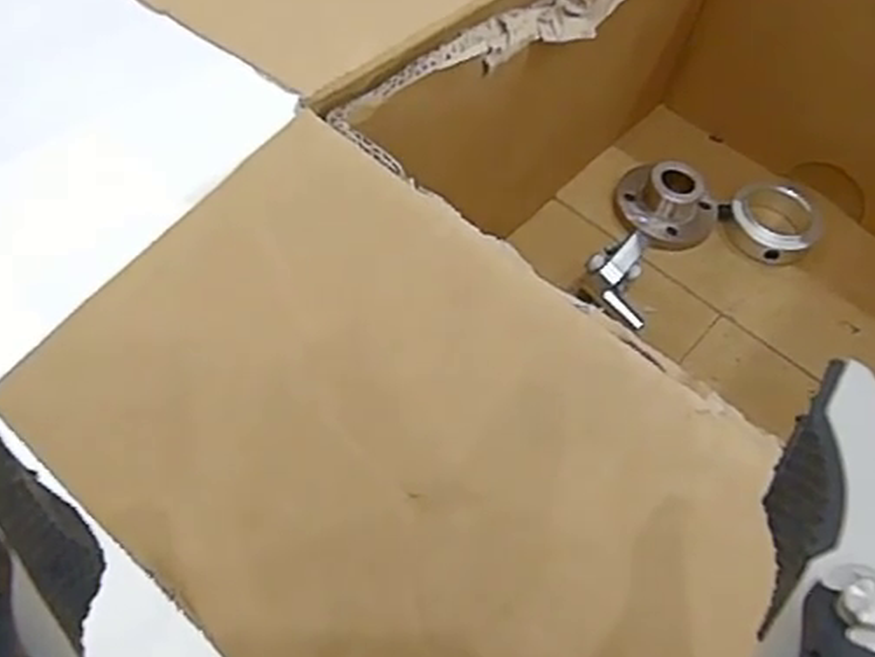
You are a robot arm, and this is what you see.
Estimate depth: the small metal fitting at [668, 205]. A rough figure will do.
About 44 cm from the camera.
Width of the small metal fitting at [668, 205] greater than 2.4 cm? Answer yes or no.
Yes
